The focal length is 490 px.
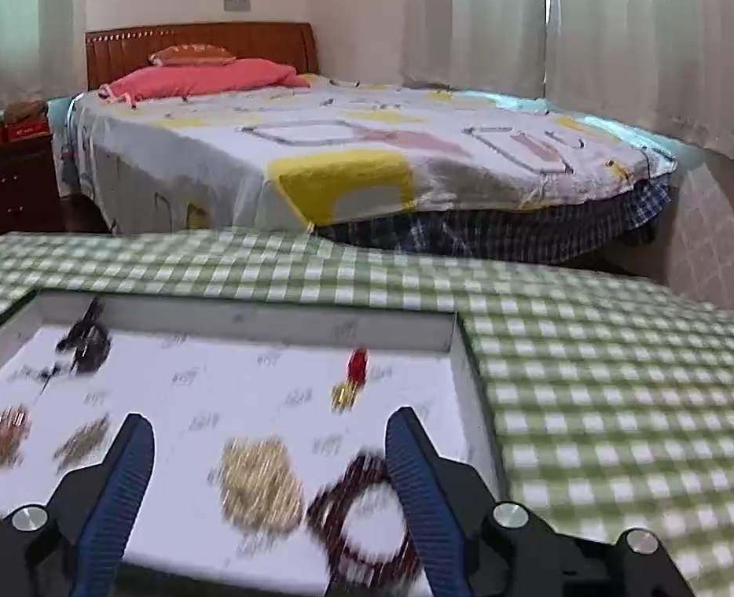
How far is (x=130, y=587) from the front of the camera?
163 millimetres

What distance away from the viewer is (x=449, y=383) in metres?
0.318

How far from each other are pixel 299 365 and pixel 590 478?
0.671 feet

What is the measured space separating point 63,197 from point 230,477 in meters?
2.372

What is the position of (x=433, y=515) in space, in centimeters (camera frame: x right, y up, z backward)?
(1.4, -4.1, -8.6)

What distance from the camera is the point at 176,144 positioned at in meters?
0.775

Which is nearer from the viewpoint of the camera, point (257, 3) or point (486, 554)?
point (486, 554)

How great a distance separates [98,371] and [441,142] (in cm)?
71.7

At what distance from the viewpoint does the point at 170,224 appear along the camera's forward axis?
86.1 centimetres

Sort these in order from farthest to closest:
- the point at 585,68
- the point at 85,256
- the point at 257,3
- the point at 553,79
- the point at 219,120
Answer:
the point at 257,3 > the point at 553,79 > the point at 585,68 > the point at 219,120 > the point at 85,256

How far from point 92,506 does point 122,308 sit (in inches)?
11.73

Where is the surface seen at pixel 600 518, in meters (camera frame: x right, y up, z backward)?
(0.132, -0.115, -0.220)

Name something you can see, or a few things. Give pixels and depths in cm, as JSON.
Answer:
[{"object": "tray", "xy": [479, 386], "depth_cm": 26.2}]

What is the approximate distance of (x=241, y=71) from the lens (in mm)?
2070

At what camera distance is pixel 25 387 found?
0.267 meters

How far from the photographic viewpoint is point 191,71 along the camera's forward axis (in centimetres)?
194.8

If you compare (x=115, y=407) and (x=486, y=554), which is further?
(x=115, y=407)

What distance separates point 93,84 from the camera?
1984 mm
